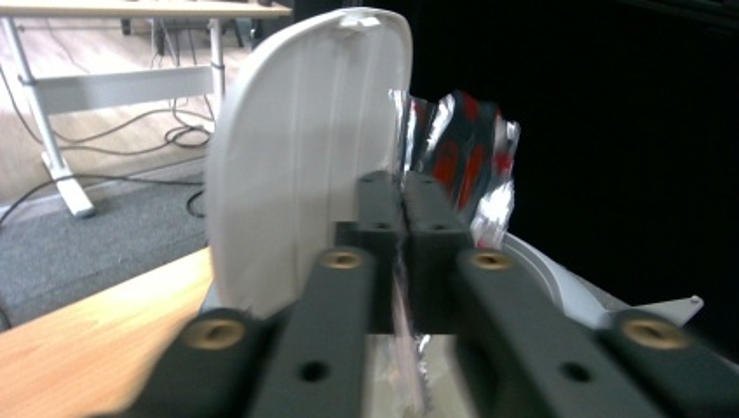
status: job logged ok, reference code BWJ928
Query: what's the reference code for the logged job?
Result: BWJ928
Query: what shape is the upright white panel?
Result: it's roughly a tall rectangle with rounded corners.
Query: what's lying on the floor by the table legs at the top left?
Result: some dark cables
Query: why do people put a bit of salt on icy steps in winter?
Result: salt lowers the freezing point of water, so it helps the ice melt.
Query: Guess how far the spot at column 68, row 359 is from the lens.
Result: around 38.1 centimeters
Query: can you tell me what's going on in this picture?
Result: a black gripper is holding a shiny, crinkly wrapper with red and dark patches over a container with its white lid open.
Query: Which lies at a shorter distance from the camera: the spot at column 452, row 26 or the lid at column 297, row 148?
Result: the lid at column 297, row 148
